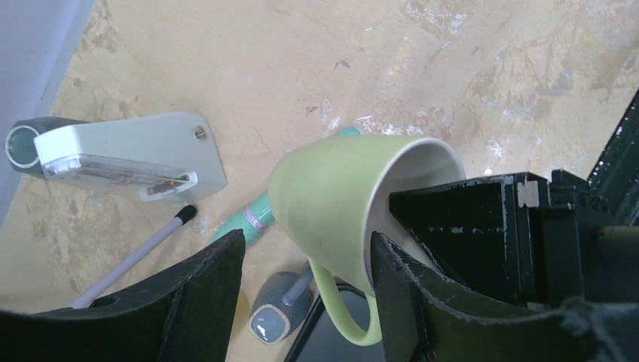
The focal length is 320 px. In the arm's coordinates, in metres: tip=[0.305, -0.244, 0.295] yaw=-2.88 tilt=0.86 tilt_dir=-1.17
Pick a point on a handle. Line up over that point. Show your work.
Handle: pixel (360, 337)
Where the gripper would land: (313, 231)
Error right in the image ≈ 0.023 m
Error up in the image ≈ -0.061 m
Image right, in the arm's axes = (cos(yaw), sin(yaw)) = (cos(-2.88), sin(-2.88)) = (-0.966, -0.259)
Image up, in the arm's axes = (-sin(yaw), cos(yaw)) = (0.259, -0.966)
Move = error right × image right + error up × image up = 0.023 × (-0.966, -0.259) + (-0.061) × (0.259, -0.966) = (-0.038, 0.053) m
Target = tip + move = (0.305, -0.244) + (-0.038, 0.053) = (0.267, -0.191) m
Distance to move = √((-0.038)² + 0.053²) = 0.065 m
Lined up to begin with (within 0.02 m)? 0.065 ≥ 0.02, so no
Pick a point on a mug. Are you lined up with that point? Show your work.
Mug: pixel (336, 177)
Where the gripper would land: (313, 231)
Error right in the image ≈ 0.011 m
Error up in the image ≈ 0.027 m
Image right, in the arm's axes = (cos(yaw), sin(yaw)) = (cos(-2.88), sin(-2.88)) = (-0.966, -0.259)
Image up, in the arm's axes = (-sin(yaw), cos(yaw)) = (0.259, -0.966)
Move = error right × image right + error up × image up = 0.011 × (-0.966, -0.259) + 0.027 × (0.259, -0.966) = (-0.004, -0.029) m
Target = tip + move = (0.305, -0.244) + (-0.004, -0.029) = (0.301, -0.273) m
Distance to move = √((-0.004)² + (-0.029)²) = 0.029 m
Lined up (within 0.02 m)? 0.029 ≥ 0.02, so no
